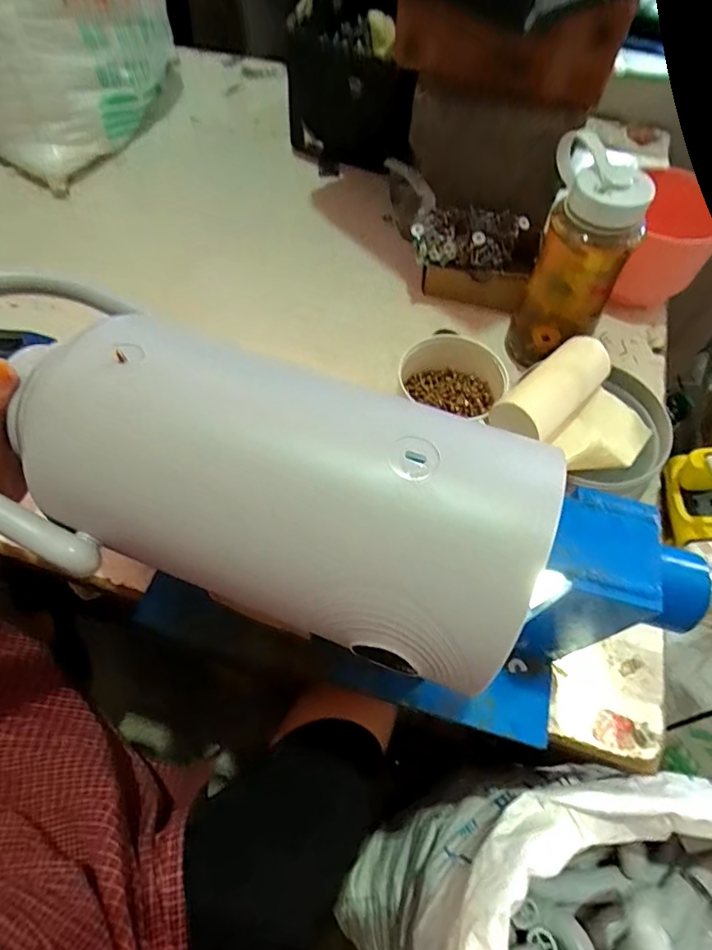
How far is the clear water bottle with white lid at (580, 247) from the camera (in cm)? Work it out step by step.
Edges: (591, 130), (528, 367)
Real size ≈ 26.2 cm
Size in pixels = √((591 - 528)² + (367 - 130)²) = 245 px
Focal length ≈ 500 px
Distance from the camera = focal length · real size / size in pixels = 500 · 26.2 / 245 = 53.5 cm
